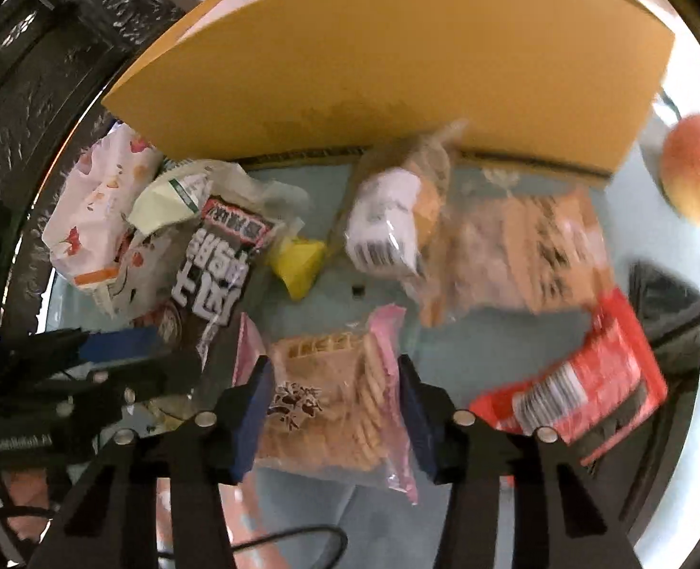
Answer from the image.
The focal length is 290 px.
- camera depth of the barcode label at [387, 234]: 3.7 in.
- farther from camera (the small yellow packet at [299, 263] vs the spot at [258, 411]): The small yellow packet at [299, 263].
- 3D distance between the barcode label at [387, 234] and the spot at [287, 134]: 4.0 in.
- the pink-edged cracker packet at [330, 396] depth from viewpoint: 4.1 in.
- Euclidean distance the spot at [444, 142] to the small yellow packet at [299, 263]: 3.5 in.
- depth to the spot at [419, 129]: 4.9 in.
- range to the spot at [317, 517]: 4.6 in.
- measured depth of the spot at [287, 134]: 5.9 in.
